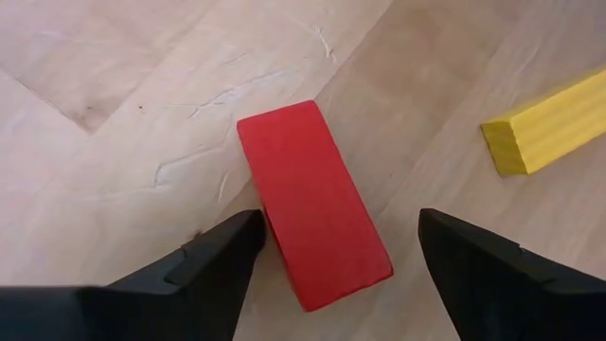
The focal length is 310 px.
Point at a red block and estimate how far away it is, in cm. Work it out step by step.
Location: (333, 251)
Endpoints: (271, 112), (350, 293)
Size in pixels = sqrt((350 - 271)^2 + (293 - 112)^2) = 197 px
Real size: about 5.4 cm
Distance = focal length * real size / size in pixels = 310 * 5.4 / 197 = 8.5 cm
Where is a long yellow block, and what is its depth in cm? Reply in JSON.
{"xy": [543, 129], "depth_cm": 10.7}
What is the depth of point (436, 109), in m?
0.111
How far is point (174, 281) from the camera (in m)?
0.060
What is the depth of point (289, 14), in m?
0.098
